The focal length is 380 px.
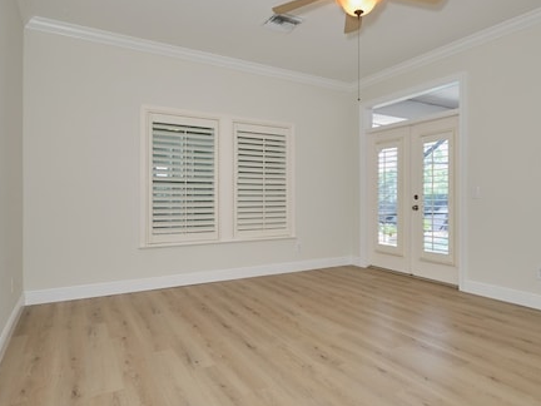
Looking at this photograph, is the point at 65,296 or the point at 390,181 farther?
the point at 390,181

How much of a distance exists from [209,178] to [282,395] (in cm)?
310

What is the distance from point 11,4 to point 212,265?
3246 millimetres

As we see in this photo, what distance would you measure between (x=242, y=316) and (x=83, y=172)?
2.28 metres

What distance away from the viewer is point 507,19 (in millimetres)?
3552

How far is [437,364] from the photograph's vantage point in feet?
7.91

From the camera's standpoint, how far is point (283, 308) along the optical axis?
3.63 m

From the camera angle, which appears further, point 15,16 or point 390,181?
point 390,181

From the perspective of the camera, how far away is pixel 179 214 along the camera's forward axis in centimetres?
458

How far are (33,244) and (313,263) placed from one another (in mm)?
3450

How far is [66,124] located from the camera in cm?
399

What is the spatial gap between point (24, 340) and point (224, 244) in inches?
92.9

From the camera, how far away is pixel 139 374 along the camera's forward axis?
93.4 inches

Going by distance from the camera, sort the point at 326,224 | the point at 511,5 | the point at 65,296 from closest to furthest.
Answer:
the point at 511,5 < the point at 65,296 < the point at 326,224

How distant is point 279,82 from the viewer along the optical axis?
5260 millimetres

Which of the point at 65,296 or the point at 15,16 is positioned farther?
the point at 65,296

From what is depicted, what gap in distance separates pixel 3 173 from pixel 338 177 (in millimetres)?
4199

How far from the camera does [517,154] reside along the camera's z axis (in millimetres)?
3632

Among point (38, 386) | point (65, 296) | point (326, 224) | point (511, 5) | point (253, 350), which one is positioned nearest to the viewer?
point (38, 386)

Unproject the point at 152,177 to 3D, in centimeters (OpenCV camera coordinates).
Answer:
(-136, -31, 442)

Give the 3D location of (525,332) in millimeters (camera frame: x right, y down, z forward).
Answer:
(2015, 1020, 2906)

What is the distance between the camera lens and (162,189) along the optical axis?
448cm

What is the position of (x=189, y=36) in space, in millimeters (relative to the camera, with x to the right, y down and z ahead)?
(-895, -1860, 4162)
